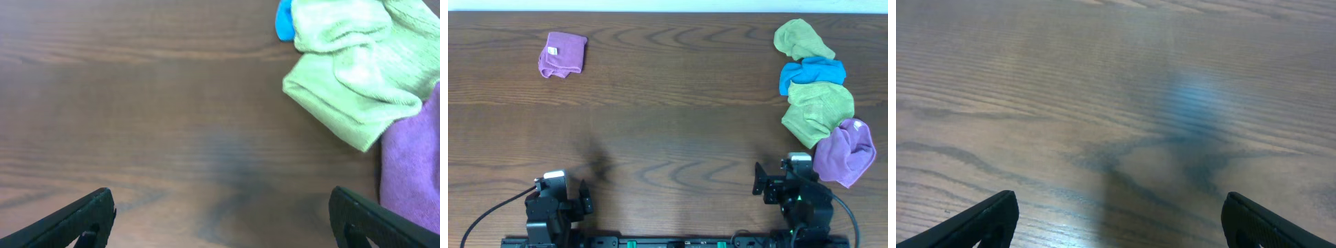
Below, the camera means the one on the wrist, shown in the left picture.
Relative move from jaws to the green cloth at 357,82? Answer in mm.
Answer:
156 to the right, then 10 up, then 174 forward
am i left of the violet cloth at 412,171
Return a boolean.
Answer:
True
How far forward is the violet cloth at 412,171, measured from the fingertips along where the gripper points? Answer in mm. Number only.
Answer:
86
